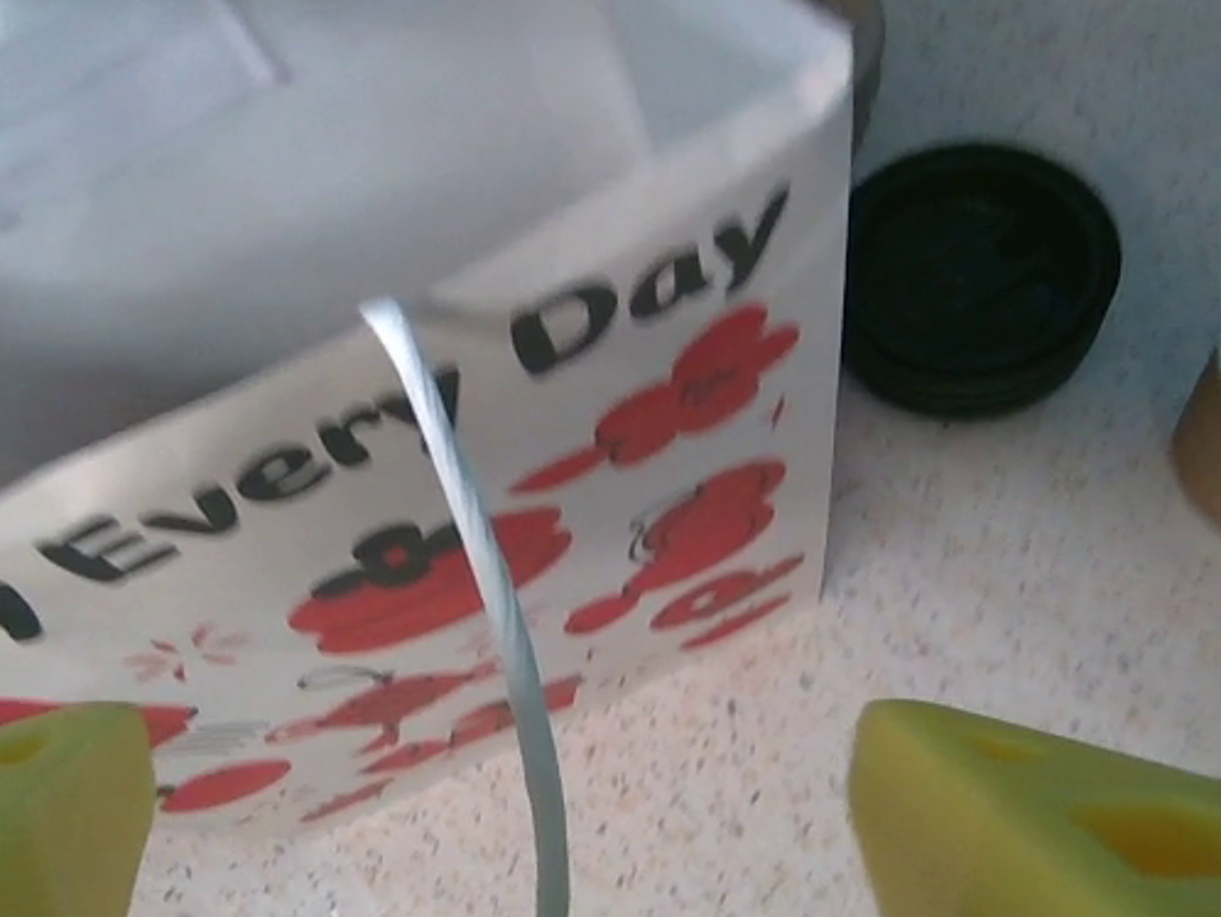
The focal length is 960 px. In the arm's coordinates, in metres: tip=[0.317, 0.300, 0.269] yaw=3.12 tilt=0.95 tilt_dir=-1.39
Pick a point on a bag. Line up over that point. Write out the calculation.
Bag: pixel (243, 567)
Going straight down, the gripper lands at: (706, 833)
Offset right in the image: about -0.052 m
Offset up in the image: about 0.033 m
Image right, in the arm's axes = (cos(yaw), sin(yaw)) = (cos(3.12), sin(3.12)) = (-1.000, 0.022)
Image up, in the arm's axes = (-sin(yaw), cos(yaw)) = (-0.022, -1.000)
Move = offset right * image right + offset up * image up = -0.052 * (-1.000, 0.022) + 0.033 * (-0.022, -1.000) = (0.051, -0.034) m
Goal = tip + move = (0.317, 0.300) + (0.051, -0.034) = (0.368, 0.266) m
Length of the move = sqrt(0.051^2 + (-0.034)^2) = 0.061 m
Lined up before moving (within 0.02 m)? 0.061 >= 0.02, so no
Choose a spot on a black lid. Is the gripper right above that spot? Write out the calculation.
Black lid: pixel (984, 253)
Going straight down, the gripper lands at: (706, 833)
Offset right in the image: about 0.117 m
Offset up in the image: about 0.180 m
Image right, in the arm's axes = (cos(yaw), sin(yaw)) = (cos(3.12), sin(3.12)) = (-1.000, 0.022)
Image up, in the arm's axes = (-sin(yaw), cos(yaw)) = (-0.022, -1.000)
Move = offset right * image right + offset up * image up = 0.117 * (-1.000, 0.022) + 0.180 * (-0.022, -1.000) = (-0.121, -0.177) m
Goal = tip + move = (0.317, 0.300) + (-0.121, -0.177) = (0.196, 0.123) m
Length of the move = sqrt((-0.121)^2 + (-0.177)^2) = 0.214 m
Lined up (within 0.02 m)? 0.214 >= 0.02, so no
